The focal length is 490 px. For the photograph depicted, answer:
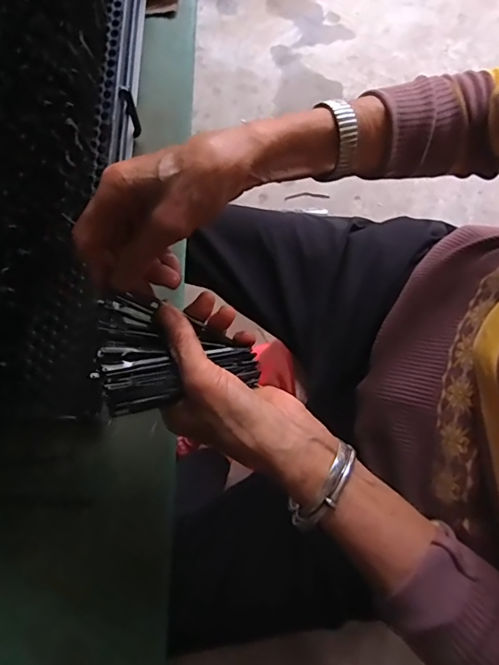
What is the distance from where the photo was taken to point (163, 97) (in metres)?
0.534

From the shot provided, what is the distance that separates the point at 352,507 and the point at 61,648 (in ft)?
0.994

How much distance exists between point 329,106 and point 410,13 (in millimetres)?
1268

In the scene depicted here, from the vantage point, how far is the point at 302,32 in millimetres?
1277

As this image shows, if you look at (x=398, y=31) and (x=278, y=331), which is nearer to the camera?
(x=278, y=331)

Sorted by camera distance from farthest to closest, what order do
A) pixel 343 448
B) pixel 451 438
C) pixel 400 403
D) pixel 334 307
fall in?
pixel 334 307 → pixel 400 403 → pixel 451 438 → pixel 343 448

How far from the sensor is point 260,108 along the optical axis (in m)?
1.186

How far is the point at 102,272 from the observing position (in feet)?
1.066

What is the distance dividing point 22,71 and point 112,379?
0.279m

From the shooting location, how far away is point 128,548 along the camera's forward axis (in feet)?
1.478

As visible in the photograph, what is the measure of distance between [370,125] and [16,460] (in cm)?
40.7

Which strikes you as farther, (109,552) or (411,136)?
(109,552)

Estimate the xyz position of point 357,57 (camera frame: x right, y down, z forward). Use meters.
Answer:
(0.286, -0.741, 1.262)

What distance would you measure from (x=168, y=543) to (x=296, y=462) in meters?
0.218

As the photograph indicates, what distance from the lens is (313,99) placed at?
4.038 ft

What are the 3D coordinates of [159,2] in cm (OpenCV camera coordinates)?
(-10.9, -40.0, 54.3)

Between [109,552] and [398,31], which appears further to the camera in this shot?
[398,31]

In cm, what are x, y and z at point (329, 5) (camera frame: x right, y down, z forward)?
(22.2, -92.1, 130.1)

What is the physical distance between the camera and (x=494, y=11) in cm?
133.5

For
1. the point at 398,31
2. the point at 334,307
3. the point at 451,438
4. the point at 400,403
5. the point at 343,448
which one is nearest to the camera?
the point at 343,448

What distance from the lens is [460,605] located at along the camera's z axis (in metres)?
0.311

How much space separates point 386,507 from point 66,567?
0.950 ft

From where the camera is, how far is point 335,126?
325 millimetres
